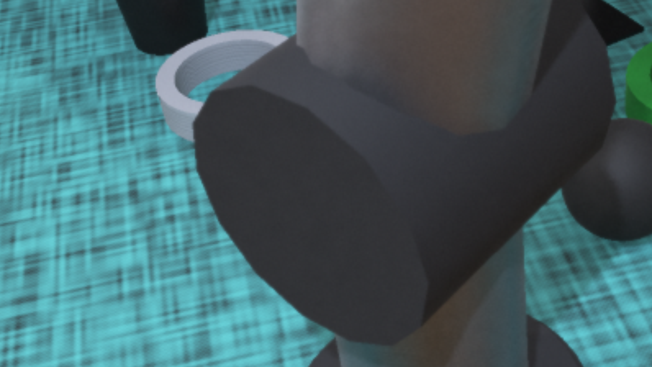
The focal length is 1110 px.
Question: is the camera less than 40 inches away from pixel 177,82
Answer in JSON.
Answer: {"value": true}

Question: Check which of pixel 420,163 and the ball at 628,182 is farther from the camera. Answer in JSON.
Answer: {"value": "ball at 628,182"}

Question: is the camera less than 14 inches away from pixel 282,13
Answer in JSON.
Answer: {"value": false}

Question: Can you estimate how far pixel 177,82 is from pixel 282,13 (inches)? Answer in JSON.
Answer: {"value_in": 4.9}

Question: How far apart, point to point, are the ball at 628,182 and pixel 312,313 (inches)? Answer in JSON.
Answer: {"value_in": 9.0}

Question: Given 8 inches, is pixel 312,313 nearer the camera than that? Answer in JSON.
Answer: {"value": false}

Question: What depth would a depth sensor at the camera report for pixel 628,215 (inches)? Answer in JSON.
Answer: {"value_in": 22.3}

